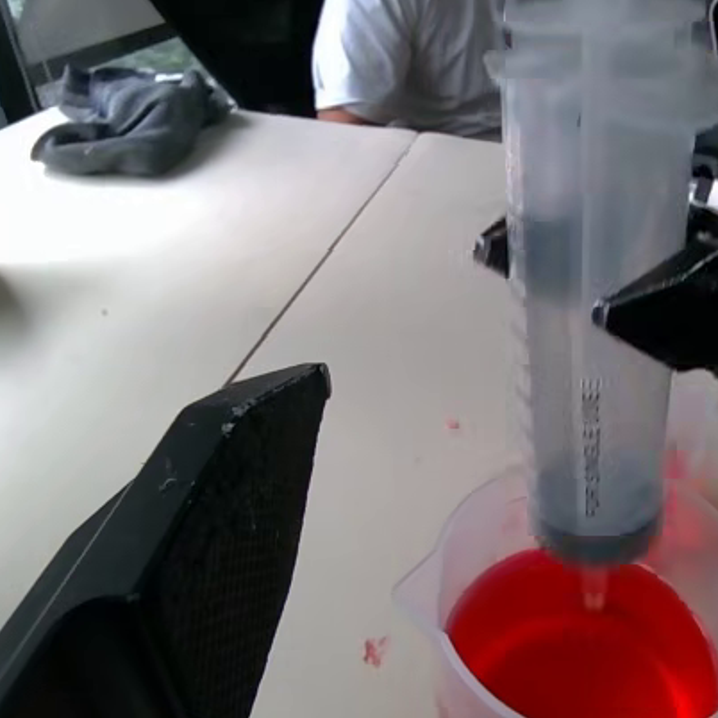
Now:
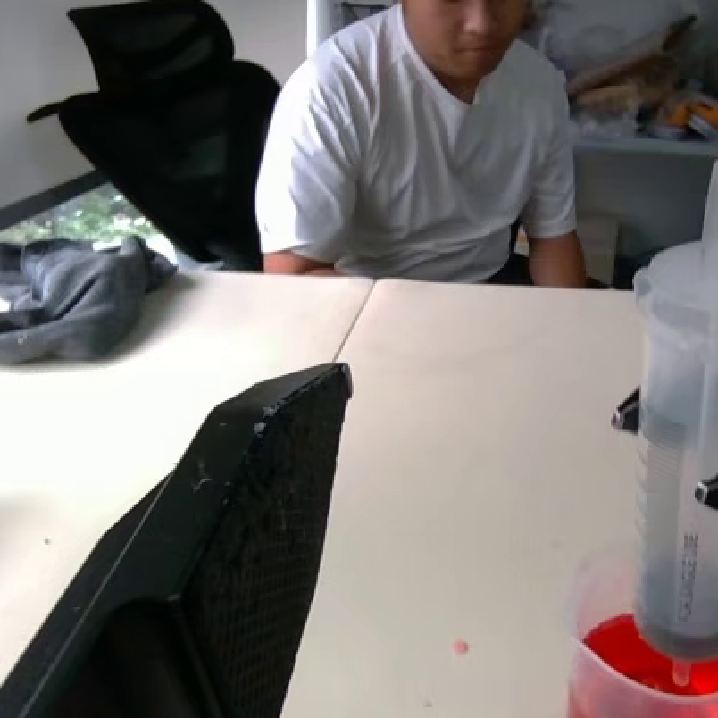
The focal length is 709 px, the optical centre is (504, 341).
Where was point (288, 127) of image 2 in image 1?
out of view
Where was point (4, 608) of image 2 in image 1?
[67, 357]
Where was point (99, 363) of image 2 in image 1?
[156, 181]
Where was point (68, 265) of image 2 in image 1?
[132, 89]
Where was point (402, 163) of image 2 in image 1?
[458, 29]
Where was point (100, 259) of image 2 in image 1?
[162, 87]
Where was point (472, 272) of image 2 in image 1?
hidden
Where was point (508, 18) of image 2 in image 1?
out of view
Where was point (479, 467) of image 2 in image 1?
[492, 293]
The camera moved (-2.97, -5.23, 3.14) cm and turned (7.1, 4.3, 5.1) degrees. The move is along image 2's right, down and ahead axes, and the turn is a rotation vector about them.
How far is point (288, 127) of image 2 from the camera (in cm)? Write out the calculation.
Match in image 1: out of view, so can't triangulate
Depth ≈ 89.7 cm
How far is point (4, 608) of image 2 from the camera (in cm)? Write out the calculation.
Match in image 1: (67, 357)
Lens distortion: too large to triangulate
Depth ≈ 35.1 cm
